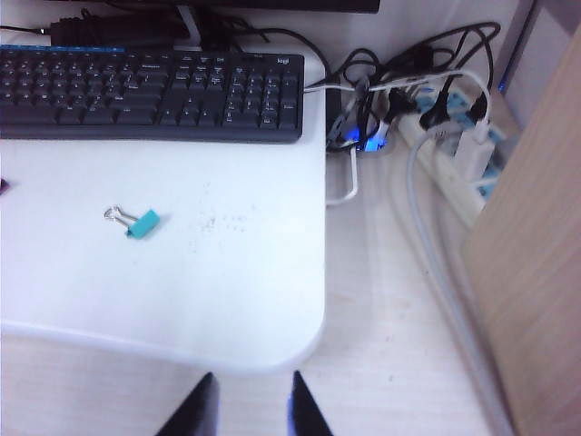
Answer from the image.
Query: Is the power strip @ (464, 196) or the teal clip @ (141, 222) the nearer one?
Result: the teal clip
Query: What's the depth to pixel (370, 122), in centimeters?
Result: 51.8 cm
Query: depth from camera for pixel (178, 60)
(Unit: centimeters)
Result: 48.0 cm
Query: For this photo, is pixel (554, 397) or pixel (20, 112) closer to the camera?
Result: pixel (554, 397)
